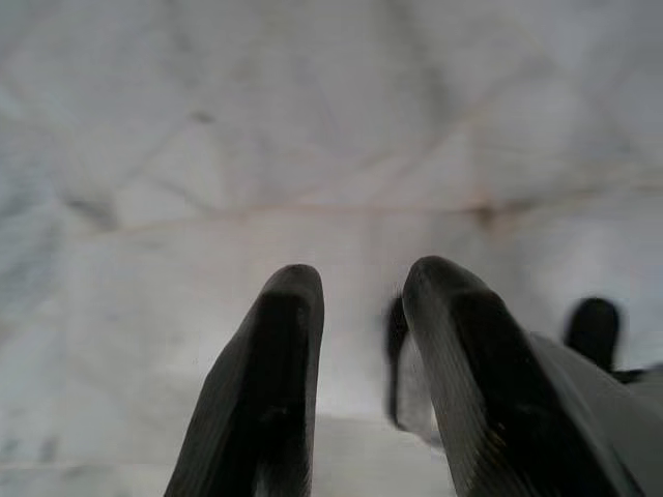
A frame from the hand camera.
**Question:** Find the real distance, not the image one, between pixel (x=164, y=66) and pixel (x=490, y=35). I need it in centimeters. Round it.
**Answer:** Approximately 57cm.

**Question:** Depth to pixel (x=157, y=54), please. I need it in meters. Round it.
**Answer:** Approximately 0.75m.

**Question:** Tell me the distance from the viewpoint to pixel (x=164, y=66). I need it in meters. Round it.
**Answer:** Approximately 0.75m.

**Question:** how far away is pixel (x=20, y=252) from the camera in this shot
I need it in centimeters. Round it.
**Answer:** Approximately 76cm.

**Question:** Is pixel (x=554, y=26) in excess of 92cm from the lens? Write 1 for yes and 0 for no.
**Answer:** 0

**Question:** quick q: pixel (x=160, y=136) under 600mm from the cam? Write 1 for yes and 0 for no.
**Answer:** 0

